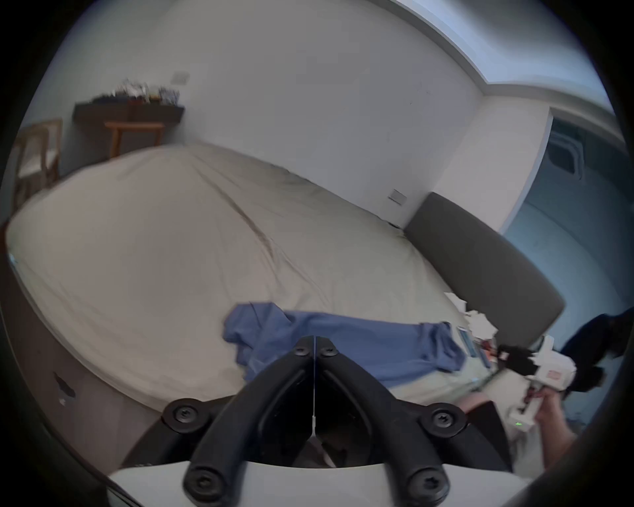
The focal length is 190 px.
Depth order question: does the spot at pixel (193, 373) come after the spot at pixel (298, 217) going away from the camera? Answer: No.
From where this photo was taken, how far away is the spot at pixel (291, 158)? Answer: ~1332 mm.
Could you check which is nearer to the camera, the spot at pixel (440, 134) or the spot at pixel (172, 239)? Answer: The spot at pixel (172, 239).
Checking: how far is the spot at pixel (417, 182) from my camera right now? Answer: ~1511 mm.
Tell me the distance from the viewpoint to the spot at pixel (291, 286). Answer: ~401 mm.
